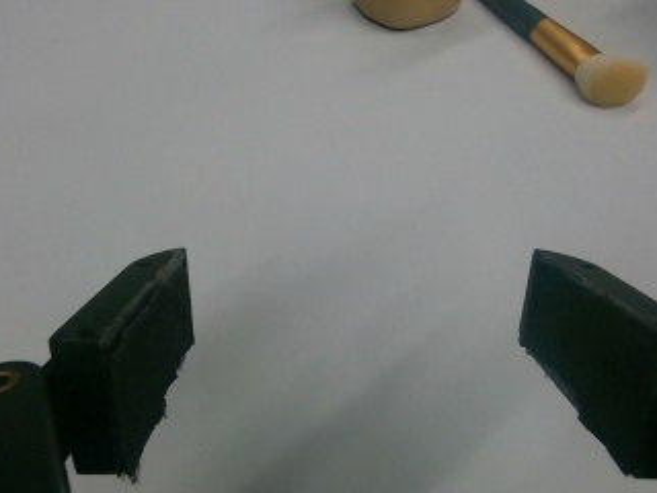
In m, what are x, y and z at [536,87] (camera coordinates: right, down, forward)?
(0.133, -0.101, 0.285)

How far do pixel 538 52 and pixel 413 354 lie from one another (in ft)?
0.806

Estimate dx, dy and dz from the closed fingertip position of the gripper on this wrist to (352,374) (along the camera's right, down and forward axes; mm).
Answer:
(2, 42, 59)

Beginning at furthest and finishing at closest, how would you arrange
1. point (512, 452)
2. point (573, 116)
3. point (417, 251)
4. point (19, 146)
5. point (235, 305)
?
point (573, 116) → point (19, 146) → point (417, 251) → point (235, 305) → point (512, 452)

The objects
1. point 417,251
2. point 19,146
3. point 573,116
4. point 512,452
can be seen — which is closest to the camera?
point 512,452

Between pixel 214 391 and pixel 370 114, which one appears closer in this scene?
pixel 214 391

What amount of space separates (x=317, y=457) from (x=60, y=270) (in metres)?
0.135

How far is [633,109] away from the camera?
0.909 feet

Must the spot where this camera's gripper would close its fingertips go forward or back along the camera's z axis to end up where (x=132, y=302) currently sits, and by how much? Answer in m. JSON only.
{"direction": "back", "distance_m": 0.040}

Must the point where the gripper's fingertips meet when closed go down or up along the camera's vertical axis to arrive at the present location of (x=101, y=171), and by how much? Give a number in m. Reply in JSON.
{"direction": "up", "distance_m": 0.046}

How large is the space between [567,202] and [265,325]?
0.165 m

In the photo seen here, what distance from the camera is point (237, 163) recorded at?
234mm

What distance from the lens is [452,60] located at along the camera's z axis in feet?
0.976

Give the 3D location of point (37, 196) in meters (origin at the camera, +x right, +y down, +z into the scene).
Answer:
(-0.143, -0.025, 0.215)

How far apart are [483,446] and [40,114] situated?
0.915ft

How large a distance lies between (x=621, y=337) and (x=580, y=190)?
18.8 centimetres

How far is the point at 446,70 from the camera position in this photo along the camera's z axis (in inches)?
11.47

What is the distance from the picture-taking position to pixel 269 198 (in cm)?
22.2

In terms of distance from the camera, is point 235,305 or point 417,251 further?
point 417,251

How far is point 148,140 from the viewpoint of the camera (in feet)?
0.790

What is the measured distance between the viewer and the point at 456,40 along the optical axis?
0.313 meters

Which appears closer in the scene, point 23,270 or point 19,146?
point 23,270

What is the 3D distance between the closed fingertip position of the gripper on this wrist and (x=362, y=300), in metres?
0.080

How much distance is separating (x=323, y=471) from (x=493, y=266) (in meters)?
0.116

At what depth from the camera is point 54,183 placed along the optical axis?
22.0 cm

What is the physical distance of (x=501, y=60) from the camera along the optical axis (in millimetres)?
300

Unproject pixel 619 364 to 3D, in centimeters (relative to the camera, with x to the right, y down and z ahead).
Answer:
(4.8, 2.0, 7.5)
